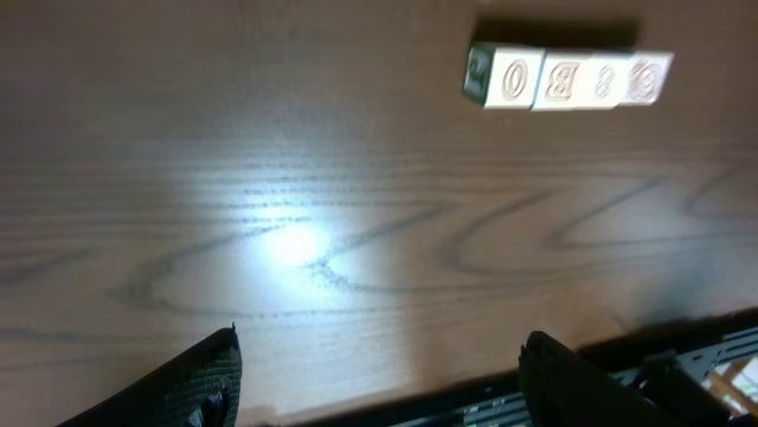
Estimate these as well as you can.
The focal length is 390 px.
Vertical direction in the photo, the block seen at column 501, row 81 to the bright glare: down.
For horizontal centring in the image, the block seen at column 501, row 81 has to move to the left.
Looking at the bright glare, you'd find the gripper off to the right in this shot.
